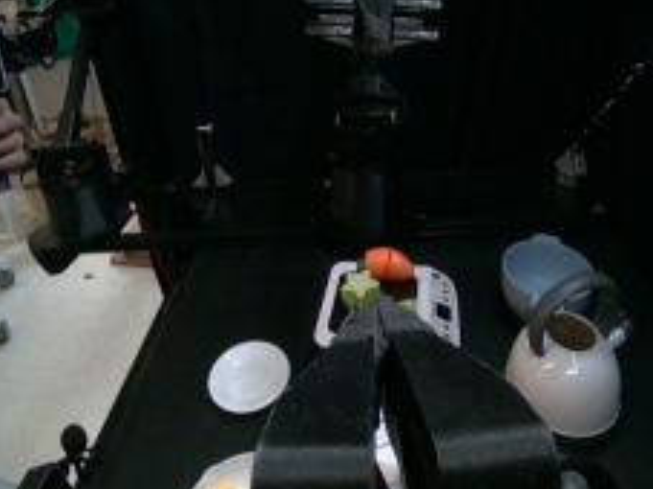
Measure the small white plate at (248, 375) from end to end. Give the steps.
Real size: about 8.6 cm
Opposite edges: (233, 346), (263, 406)
Apparent size = sqrt((263 - 233)^2 + (406 - 346)^2) = 67 px
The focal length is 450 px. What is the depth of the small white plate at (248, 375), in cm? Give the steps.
Distance = focal length * real size / apparent size = 450 * 8.6 / 67 = 57.8 cm
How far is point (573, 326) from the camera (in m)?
0.501
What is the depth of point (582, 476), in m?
0.449
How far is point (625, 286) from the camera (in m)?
0.691
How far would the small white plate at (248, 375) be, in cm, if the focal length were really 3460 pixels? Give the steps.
Distance = focal length * real size / apparent size = 3460 * 8.6 / 67 = 444.1 cm
